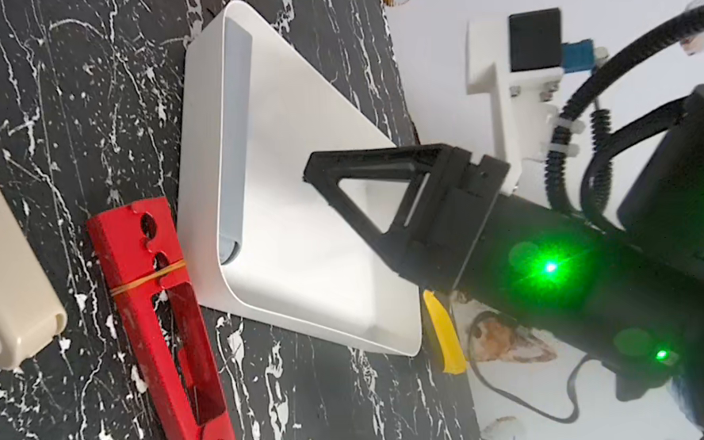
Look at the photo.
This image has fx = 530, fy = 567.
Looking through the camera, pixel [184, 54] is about 33.9 centimetres away.
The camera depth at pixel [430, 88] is 73.4 centimetres.
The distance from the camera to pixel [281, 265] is 38.0 centimetres.
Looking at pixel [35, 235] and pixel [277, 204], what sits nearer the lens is pixel [35, 235].
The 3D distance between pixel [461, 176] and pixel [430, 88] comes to 49.2 centimetres.
